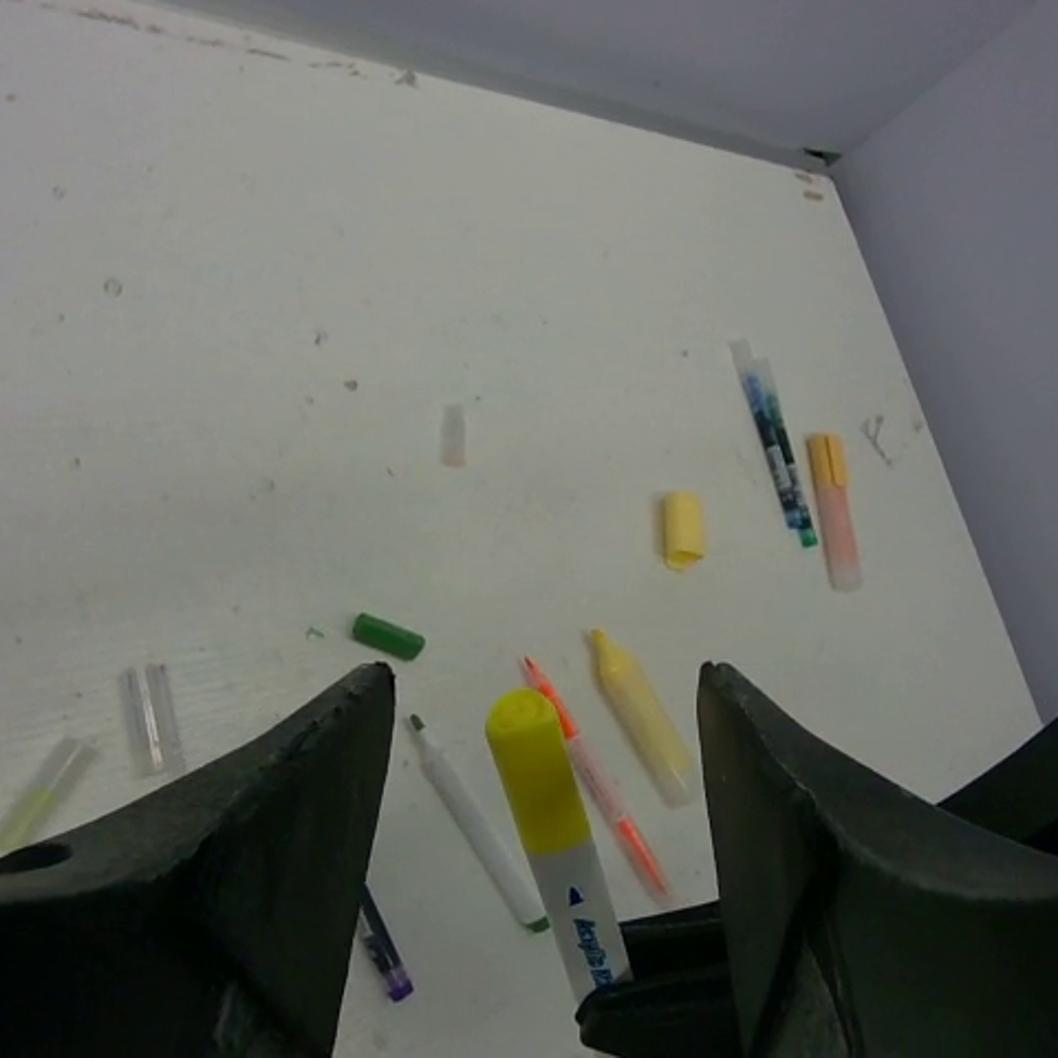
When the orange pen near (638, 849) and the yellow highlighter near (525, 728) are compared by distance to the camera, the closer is the yellow highlighter.
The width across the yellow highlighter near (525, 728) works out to 0.5 in.
